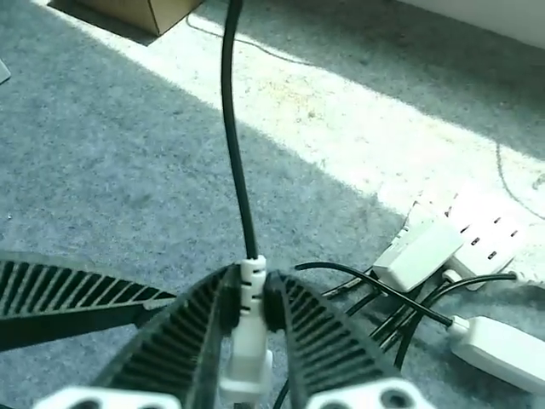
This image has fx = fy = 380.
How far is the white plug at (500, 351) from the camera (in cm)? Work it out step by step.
True span ≈ 2.6 cm
Opposite edges: (490, 373), (512, 327)
Span in the image = sqrt((512 - 490)^2 + (373 - 327)^2) = 51 px
Distance = focal length * true span / span in the image = 380 * 2.6 / 51 = 19.4 cm
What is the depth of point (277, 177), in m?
0.285
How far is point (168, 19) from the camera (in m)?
0.380
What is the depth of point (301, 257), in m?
0.249
